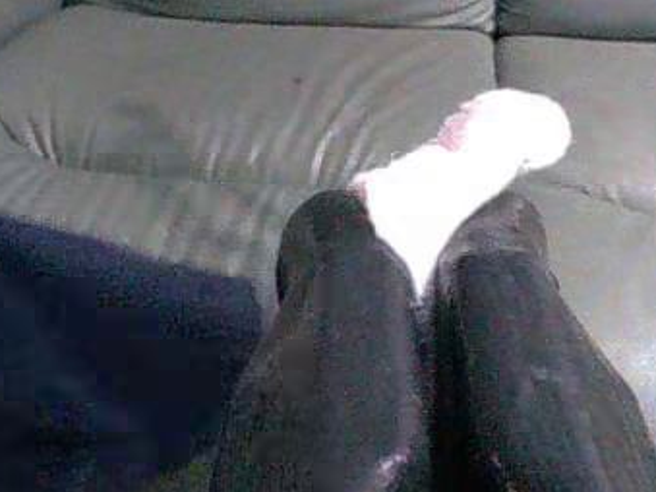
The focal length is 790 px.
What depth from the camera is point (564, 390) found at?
6.1 centimetres

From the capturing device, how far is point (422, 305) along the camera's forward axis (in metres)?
0.078

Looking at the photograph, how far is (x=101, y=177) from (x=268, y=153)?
136 millimetres

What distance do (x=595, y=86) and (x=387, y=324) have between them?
732 mm

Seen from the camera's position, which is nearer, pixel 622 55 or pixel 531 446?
pixel 531 446

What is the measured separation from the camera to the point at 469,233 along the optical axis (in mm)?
84

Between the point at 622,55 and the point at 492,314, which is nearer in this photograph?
the point at 492,314

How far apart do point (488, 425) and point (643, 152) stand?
0.648m

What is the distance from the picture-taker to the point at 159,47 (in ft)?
2.601

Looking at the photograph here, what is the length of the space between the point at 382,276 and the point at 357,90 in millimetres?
676

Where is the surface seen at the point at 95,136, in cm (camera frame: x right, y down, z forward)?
(-20.0, -9.5, 67.5)

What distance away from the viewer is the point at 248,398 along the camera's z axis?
67 mm

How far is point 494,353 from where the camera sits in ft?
0.213

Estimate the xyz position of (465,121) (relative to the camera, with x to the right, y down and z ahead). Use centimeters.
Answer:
(1.7, -1.5, 9.5)

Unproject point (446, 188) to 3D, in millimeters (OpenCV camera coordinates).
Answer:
(13, -6, 86)

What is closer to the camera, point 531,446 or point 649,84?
point 531,446

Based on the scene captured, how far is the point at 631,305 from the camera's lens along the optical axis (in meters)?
0.520

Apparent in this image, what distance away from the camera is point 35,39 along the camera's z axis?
31.62 inches

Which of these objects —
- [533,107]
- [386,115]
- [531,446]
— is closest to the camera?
[531,446]

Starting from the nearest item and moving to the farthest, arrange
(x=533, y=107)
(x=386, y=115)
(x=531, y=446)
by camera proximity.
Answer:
(x=531, y=446)
(x=533, y=107)
(x=386, y=115)

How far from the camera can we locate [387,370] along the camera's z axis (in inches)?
2.48

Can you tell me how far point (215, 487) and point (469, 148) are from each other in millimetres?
48
